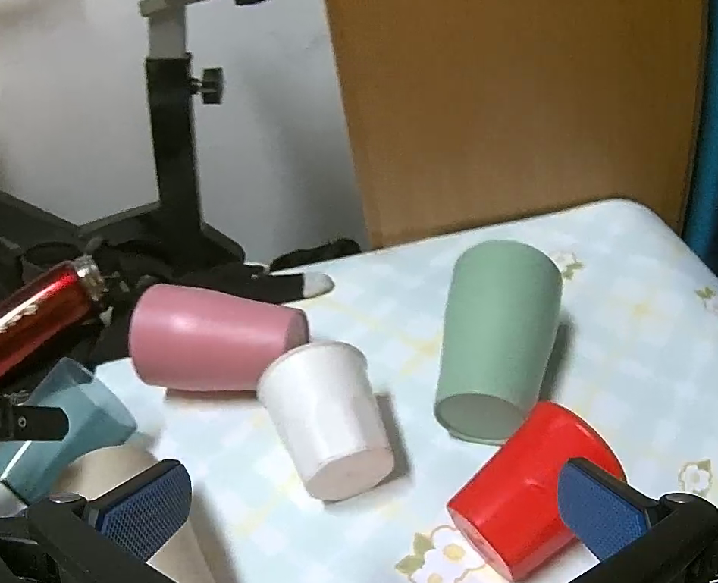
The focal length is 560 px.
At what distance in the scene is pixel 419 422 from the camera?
13.37 inches

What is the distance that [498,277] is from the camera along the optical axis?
0.329 metres

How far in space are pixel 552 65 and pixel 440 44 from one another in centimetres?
9.6

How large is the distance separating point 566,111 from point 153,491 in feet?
1.495

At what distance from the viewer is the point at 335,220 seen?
122.4cm

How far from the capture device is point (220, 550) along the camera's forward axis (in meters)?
0.288

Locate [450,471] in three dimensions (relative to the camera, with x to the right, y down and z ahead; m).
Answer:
(0.052, 0.102, 0.306)

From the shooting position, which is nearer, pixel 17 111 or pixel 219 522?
pixel 219 522

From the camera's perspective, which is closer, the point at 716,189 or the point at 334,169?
the point at 716,189

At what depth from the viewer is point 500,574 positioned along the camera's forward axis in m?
0.248

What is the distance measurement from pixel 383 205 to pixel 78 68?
2.773 feet

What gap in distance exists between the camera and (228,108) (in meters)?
1.064

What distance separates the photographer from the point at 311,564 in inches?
10.81

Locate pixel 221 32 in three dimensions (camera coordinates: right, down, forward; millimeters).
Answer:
(-263, -494, 974)

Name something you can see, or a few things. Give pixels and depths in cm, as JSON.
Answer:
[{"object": "red cup", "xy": [522, 498], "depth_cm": 22.8}]

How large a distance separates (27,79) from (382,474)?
3.685 ft

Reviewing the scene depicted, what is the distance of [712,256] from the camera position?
48.8 cm

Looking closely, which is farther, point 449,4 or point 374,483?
point 449,4
